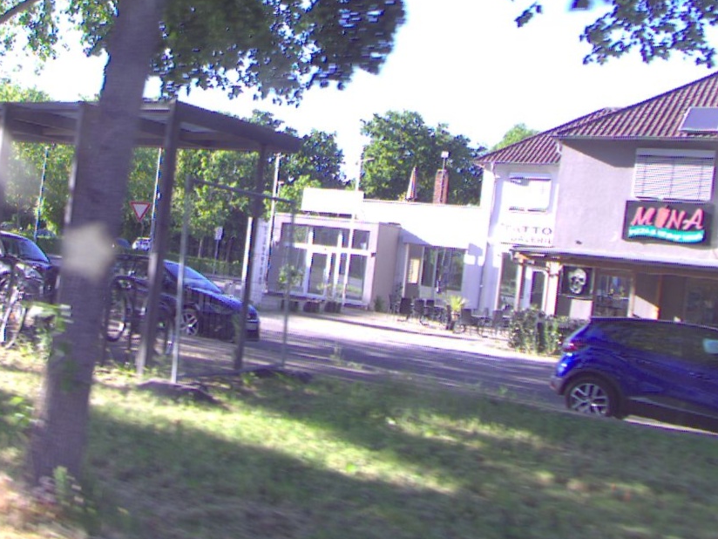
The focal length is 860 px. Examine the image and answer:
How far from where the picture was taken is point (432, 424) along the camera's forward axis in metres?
8.11

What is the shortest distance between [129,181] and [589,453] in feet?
17.1

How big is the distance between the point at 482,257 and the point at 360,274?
23.3 feet

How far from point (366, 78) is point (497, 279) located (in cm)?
3271

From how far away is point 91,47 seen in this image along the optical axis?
6.52 metres

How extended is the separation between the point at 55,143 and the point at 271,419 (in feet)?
21.2

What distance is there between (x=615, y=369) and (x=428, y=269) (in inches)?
1389

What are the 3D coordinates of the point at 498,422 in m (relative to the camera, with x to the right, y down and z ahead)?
(1.27, 1.39, 8.57)

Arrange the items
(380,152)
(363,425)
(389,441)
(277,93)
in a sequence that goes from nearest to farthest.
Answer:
(277,93)
(389,441)
(363,425)
(380,152)

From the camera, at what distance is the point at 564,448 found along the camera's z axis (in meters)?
7.94

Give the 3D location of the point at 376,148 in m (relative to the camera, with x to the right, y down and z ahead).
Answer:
(1.33, -10.57, 80.14)

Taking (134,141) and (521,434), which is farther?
(521,434)

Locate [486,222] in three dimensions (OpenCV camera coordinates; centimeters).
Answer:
(522, -192, 3851)

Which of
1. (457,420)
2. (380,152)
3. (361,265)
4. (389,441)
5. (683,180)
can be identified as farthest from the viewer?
(380,152)

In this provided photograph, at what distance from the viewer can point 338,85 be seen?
240 inches

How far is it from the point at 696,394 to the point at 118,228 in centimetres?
1019

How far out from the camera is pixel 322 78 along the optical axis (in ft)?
20.4

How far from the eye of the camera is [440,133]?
79584 mm

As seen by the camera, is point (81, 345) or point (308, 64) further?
point (308, 64)

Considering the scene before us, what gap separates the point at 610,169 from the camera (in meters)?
29.3

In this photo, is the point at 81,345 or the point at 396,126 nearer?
the point at 81,345

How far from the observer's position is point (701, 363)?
12497 mm

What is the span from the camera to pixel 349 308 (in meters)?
38.0
